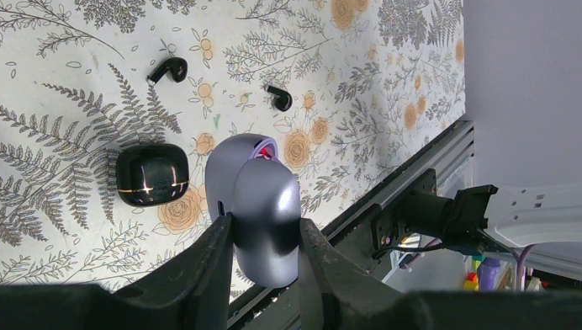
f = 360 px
- Tell me how far into the scene the spot at pixel (x=252, y=109) sits, measured from the camera.
- 13.4 inches
- How much distance separates the camera from the spot at pixel (x=144, y=119)?
- 10.4 inches
- For this image, determine the depth of the spot at pixel (x=197, y=22).
- 11.3 inches
- Is the spot at pixel (x=163, y=42) more distant from the camera than 5.5 inches? Answer yes or no.
- yes
- Does the spot at pixel (x=186, y=301) sit beyond the 1 inch mark from the camera? Answer yes or no.
- yes
- In terms of distance from the camera, does the spot at pixel (x=388, y=176) exceed the spot at pixel (x=234, y=327)? Answer yes or no.
- yes
